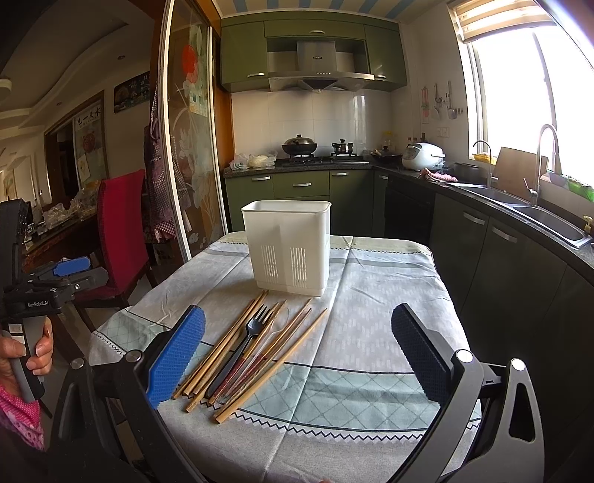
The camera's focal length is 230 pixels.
Give the depth of the spot at (453, 159) relative to the camera. A rough figure will do. Reply in plain English.
Roughly 54 inches.
Give the depth of the spot at (333, 95) relative to the camera. A rough figure will do. Reply in plain English.
I'd estimate 79 inches.
dist the spot at (333, 95) to the spot at (310, 127)? A rough figure will do. Reply in plain English.
My estimate is 18 inches.
Which is at less depth: the spot at (368, 329) or the spot at (378, 364)? Reply in plain English.
The nearer one is the spot at (378, 364).
From where this photo was taken, how far away is the spot at (310, 127)? A rough figure will do. Reply in plain English.
It's roughly 84 inches from the lens.
